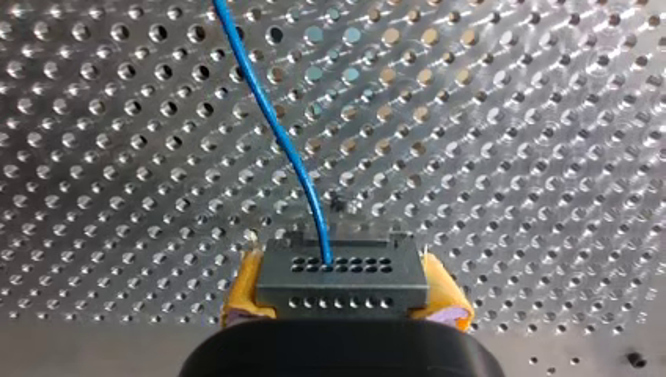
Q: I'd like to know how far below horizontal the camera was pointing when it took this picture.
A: around 65°
